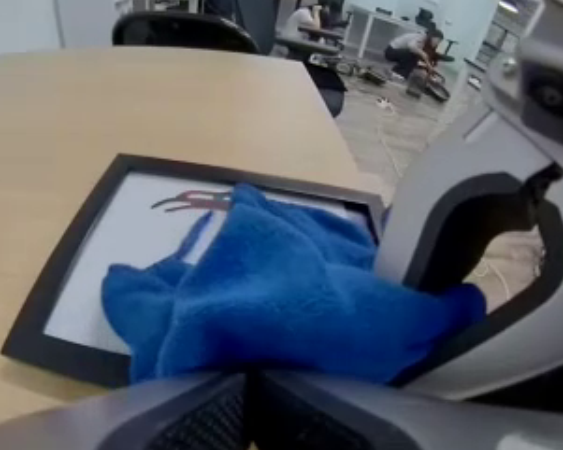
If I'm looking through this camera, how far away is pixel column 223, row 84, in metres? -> 0.338 metres.
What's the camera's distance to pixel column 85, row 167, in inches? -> 7.4 inches.
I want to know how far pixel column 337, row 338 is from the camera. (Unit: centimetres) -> 8.6 centimetres.
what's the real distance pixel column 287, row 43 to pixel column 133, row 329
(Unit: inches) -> 41.4 inches.
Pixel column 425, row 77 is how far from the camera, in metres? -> 3.373 metres.
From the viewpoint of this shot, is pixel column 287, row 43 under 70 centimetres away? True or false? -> False.
